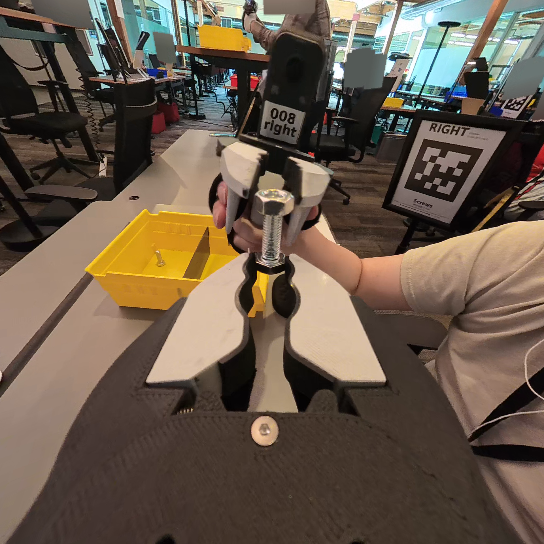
How far back from the lens is the point at [410, 174]?
Options: 3.070 m | 1.514 m | 0.746 m | 6.227 m
Answer: 0.746 m
How far back from the lens is the point at [238, 213]?
Options: 0.166 m | 0.568 m | 0.307 m
Answer: 0.166 m
How far back from the lens is the point at [387, 380]?
Options: 0.264 m | 0.064 m | 0.130 m
Answer: 0.064 m
How far back from the lens is the point at [32, 346]?
Options: 0.539 m | 0.787 m | 0.370 m | 0.254 m
Answer: 0.370 m
How far back from the lens is the point at [427, 52]?
Options: 2.637 m | 4.807 m | 0.794 m | 1.447 m
Answer: 4.807 m
How far back from the lens is the point at [405, 55]?
Options: 2.513 m | 3.806 m
Answer: 3.806 m
